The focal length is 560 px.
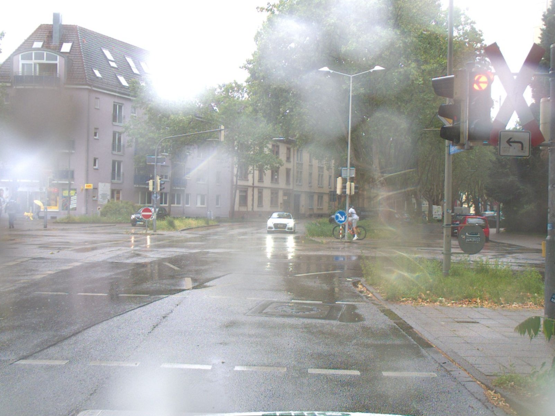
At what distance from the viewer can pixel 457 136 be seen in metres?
7.29

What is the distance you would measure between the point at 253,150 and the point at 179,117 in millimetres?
16941

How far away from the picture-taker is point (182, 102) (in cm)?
5574

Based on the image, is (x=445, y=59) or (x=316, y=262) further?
(x=316, y=262)

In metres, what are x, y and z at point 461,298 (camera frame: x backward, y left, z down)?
(-9.28, -3.05, 1.42)

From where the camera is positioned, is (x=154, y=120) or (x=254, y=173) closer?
(x=154, y=120)

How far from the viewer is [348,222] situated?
97.7ft

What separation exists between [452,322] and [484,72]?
3114mm

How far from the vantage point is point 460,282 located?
1032 centimetres

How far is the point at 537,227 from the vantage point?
43159 mm

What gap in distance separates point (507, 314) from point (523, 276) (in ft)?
7.65

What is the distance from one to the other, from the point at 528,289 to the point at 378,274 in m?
2.71

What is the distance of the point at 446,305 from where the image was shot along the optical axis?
8984 mm

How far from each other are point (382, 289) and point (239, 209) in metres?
64.7

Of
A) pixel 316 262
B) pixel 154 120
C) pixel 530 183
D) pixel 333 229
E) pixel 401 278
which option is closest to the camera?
pixel 401 278

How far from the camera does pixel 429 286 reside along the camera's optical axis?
980 centimetres

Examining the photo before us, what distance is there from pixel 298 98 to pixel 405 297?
26.2 metres

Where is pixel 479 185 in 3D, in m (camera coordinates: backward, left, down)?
(-7.27, -2.62, -0.28)

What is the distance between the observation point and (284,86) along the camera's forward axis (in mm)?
38598

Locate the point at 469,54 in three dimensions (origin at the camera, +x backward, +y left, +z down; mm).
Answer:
(-7072, -2429, -1848)

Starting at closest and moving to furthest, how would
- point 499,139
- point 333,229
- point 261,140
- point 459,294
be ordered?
point 499,139
point 459,294
point 333,229
point 261,140

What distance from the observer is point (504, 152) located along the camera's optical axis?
6998mm

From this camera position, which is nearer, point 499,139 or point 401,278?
point 499,139
